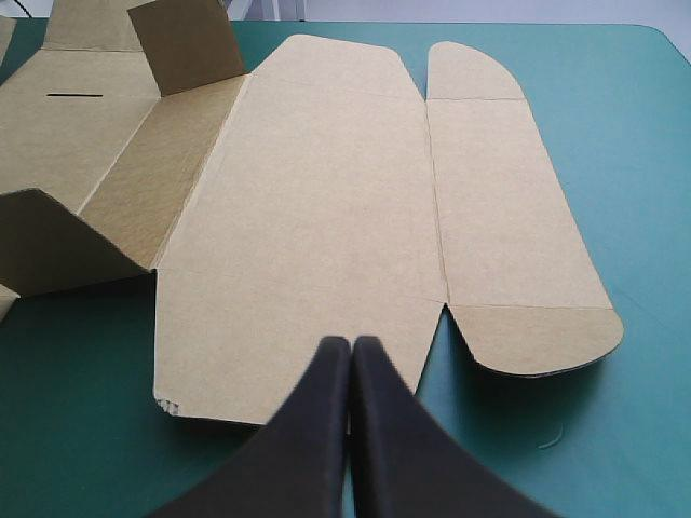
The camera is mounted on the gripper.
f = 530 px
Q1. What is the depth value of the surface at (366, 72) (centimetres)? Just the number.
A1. 59.0

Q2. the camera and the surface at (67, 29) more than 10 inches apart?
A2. Yes.

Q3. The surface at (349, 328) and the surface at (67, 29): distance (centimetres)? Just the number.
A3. 53.1

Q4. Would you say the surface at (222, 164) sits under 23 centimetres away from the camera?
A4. No.

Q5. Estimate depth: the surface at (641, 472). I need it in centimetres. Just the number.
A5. 26.1

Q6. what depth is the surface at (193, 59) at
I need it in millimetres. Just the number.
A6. 527

